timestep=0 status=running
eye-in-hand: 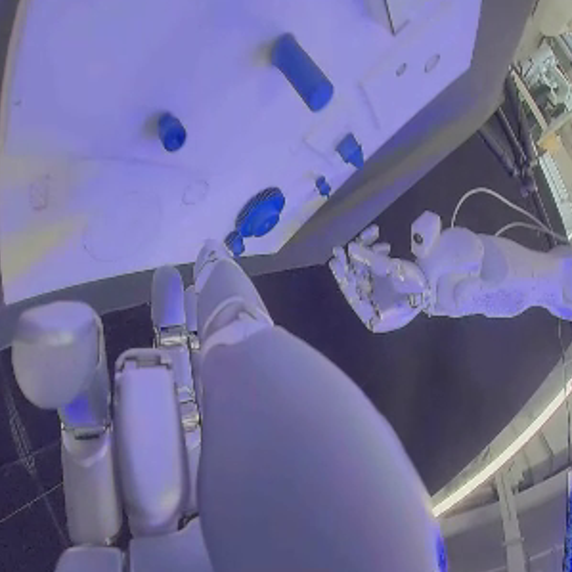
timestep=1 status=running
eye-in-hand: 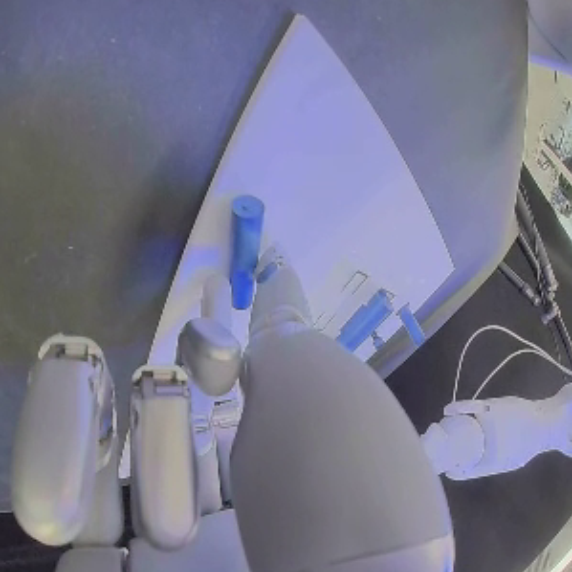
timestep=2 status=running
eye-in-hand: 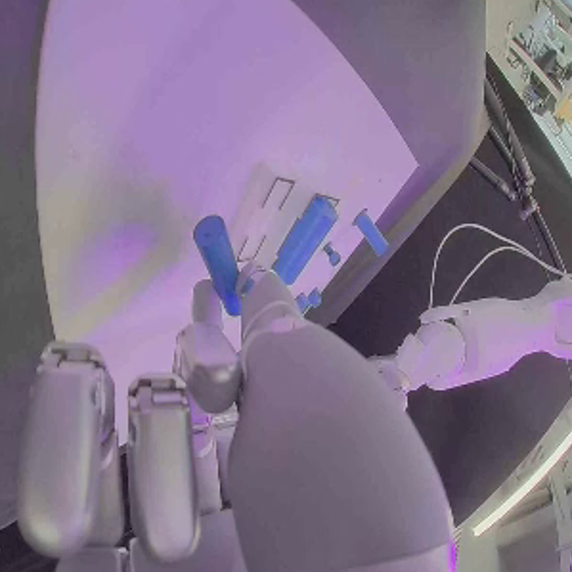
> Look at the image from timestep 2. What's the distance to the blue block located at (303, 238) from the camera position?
18.9 cm
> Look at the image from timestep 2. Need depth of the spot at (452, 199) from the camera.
67.4 cm
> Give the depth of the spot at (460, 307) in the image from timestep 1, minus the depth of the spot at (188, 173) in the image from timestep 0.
50.8 cm
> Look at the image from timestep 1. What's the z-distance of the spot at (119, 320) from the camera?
12.1 cm
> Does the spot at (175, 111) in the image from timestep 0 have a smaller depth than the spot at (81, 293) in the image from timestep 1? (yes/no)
No
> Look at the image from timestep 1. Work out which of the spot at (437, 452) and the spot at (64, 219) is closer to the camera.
The spot at (64, 219)
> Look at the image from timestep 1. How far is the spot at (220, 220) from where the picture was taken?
11.8 cm
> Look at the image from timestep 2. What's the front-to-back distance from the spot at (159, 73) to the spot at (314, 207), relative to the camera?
9.9 cm
